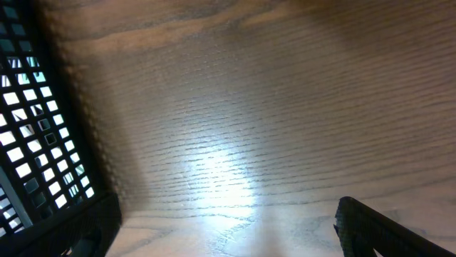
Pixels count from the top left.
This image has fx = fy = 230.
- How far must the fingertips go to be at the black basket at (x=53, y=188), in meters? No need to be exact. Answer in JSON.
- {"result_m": 0.16}
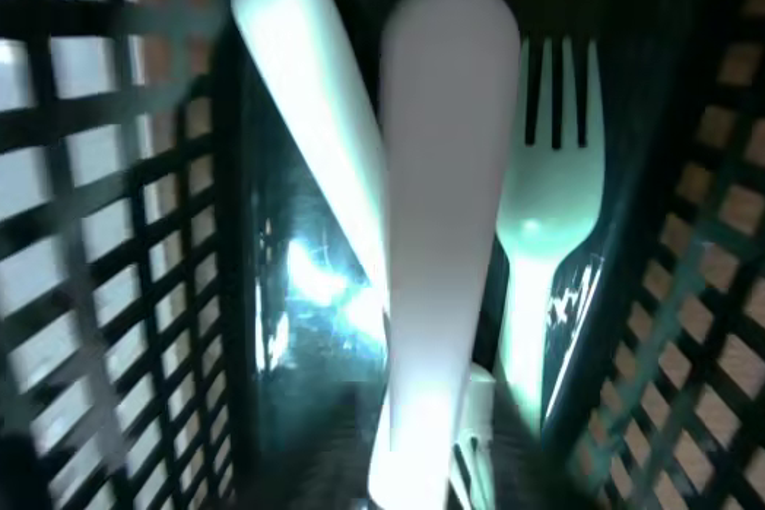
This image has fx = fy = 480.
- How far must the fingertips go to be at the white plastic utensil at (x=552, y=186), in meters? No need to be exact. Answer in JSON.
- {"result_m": 0.06}
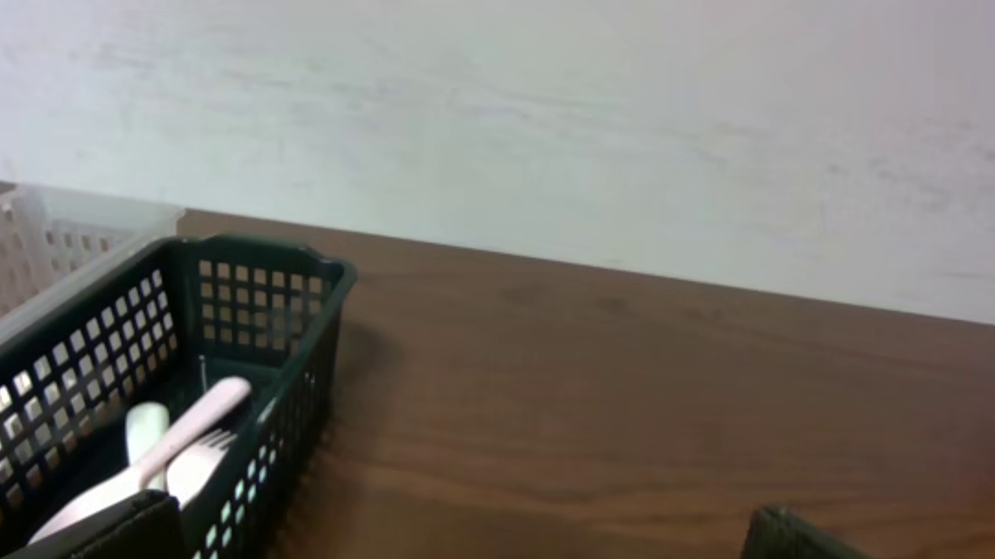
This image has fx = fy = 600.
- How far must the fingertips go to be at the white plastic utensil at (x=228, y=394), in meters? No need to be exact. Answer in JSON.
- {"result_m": 0.30}
